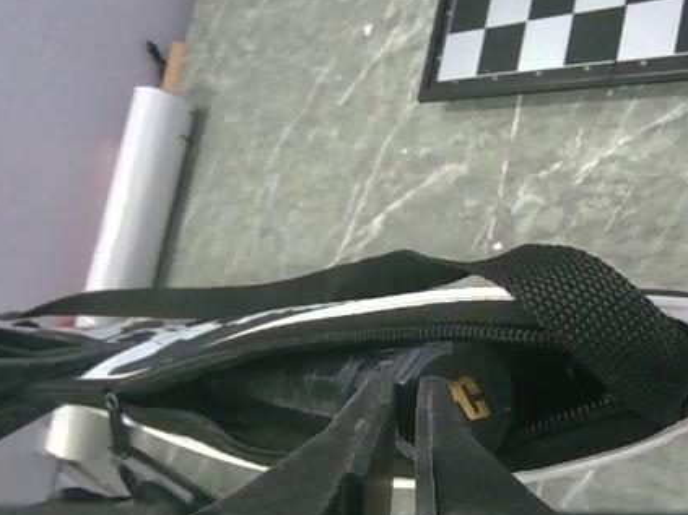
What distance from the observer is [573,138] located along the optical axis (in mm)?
449

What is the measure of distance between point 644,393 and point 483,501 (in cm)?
7.5

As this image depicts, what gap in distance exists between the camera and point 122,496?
0.708 meters

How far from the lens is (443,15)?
1.747 feet

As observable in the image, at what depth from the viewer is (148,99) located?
0.755 metres

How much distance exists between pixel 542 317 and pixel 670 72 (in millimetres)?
309

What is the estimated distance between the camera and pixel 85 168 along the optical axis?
861 mm

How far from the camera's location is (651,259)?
15.39 inches

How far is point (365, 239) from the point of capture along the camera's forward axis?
1.874ft

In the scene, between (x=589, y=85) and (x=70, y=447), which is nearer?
(x=589, y=85)

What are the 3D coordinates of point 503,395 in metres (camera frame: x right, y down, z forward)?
(0.036, 0.031, 0.155)

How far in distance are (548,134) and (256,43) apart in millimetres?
394

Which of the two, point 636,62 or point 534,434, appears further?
point 636,62

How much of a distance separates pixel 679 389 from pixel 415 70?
0.468 m

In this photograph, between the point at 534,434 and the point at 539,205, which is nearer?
the point at 534,434

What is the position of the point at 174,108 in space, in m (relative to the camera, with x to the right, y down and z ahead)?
(-0.169, -0.151, 0.756)

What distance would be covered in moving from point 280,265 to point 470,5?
273mm

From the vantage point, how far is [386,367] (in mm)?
169

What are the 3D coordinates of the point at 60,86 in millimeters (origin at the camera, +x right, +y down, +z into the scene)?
(-310, -188, 837)

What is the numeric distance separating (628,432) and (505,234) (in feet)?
1.092

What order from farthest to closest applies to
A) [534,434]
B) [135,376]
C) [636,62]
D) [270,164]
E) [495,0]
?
[270,164]
[495,0]
[636,62]
[135,376]
[534,434]

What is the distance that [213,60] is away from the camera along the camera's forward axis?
32.02 inches

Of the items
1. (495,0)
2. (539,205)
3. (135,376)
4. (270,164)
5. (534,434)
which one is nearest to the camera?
(534,434)
